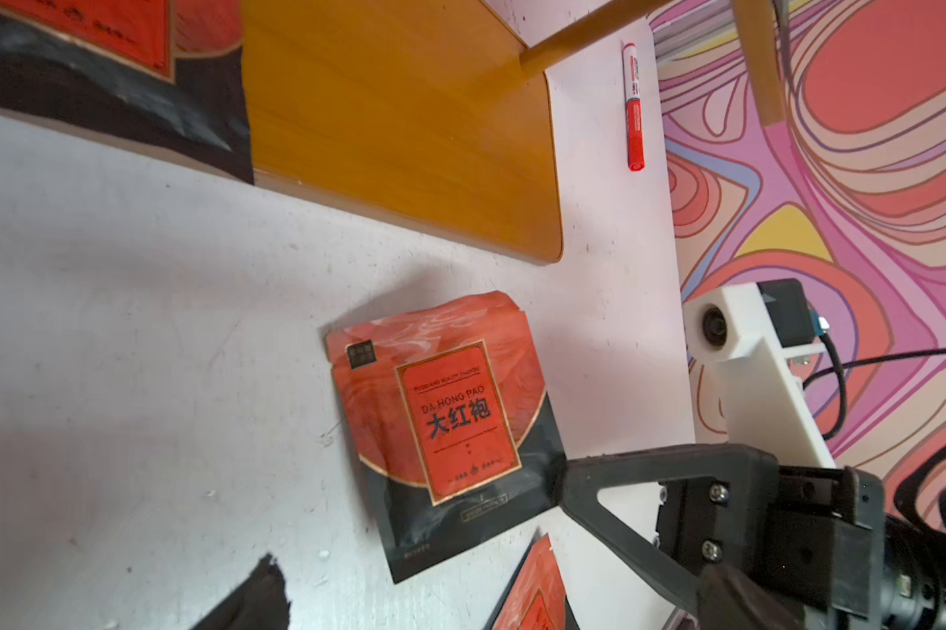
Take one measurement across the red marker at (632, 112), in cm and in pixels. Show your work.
True size ~ 14.7 cm
Edge pixels: (629, 44), (636, 170)
Size in the image = sqrt((636 - 629)**2 + (170 - 44)**2) = 126 px
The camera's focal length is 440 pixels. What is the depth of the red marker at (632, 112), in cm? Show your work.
Depth = focal length * true size / size in the image = 440 * 14.7 / 126 = 51.3 cm
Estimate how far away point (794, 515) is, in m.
0.175
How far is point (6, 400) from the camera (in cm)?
9.5
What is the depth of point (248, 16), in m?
0.139
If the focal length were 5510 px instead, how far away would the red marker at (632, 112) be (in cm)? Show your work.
Depth = focal length * true size / size in the image = 5510 * 14.7 / 126 = 642.8 cm
